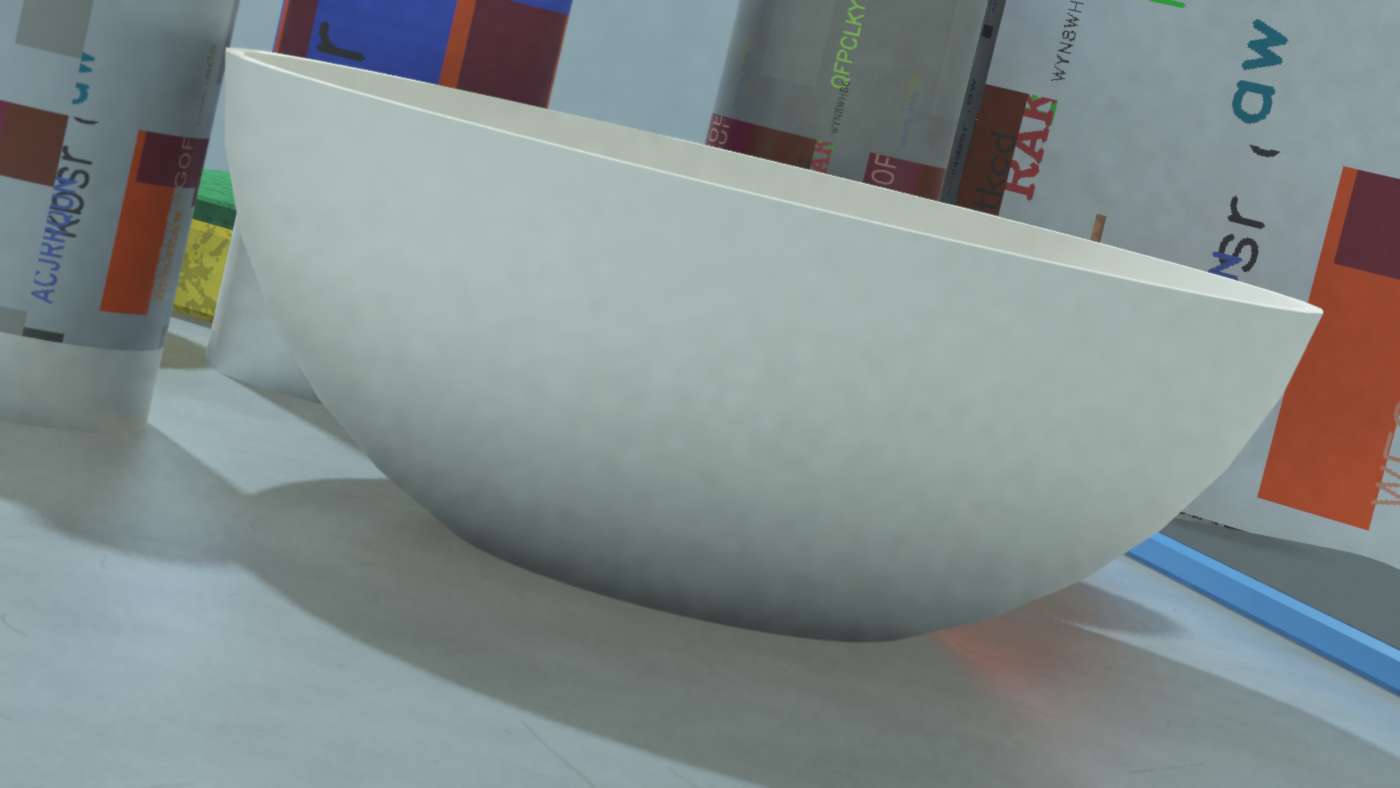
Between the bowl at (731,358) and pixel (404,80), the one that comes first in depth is the bowl at (731,358).
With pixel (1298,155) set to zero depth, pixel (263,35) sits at 351.6 cm.
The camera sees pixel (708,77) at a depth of 461.1 cm.
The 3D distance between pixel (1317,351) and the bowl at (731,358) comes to 38.4 cm.
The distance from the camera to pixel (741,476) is 44.8 cm.
